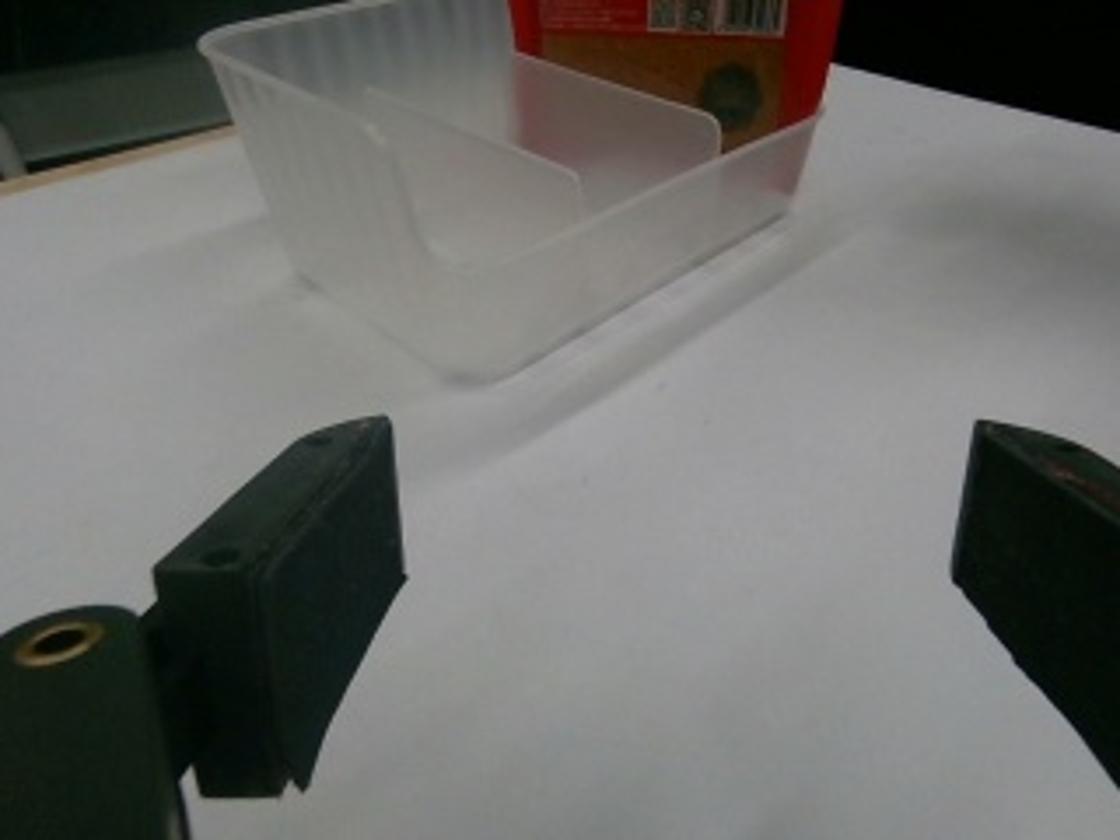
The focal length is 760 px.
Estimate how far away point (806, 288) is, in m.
0.323
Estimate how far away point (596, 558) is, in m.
0.212
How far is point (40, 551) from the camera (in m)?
0.207
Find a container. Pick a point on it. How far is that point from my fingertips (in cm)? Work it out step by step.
Where the fingertips would meet: pixel (674, 463), depth ≈ 11.2 cm
Container: pixel (498, 194), depth ≈ 28.0 cm
Ahead = object depth - fingertip depth = 28.0 - 11.2 = 16.8 cm
Right of the fingertips ≈ -4.9 cm
Down from the fingertips ≈ -9.0 cm
Distance = √(ahead² + right² + down²) = √(16.8² + (-4.9)² + (-9.0)²) = 19.7 cm
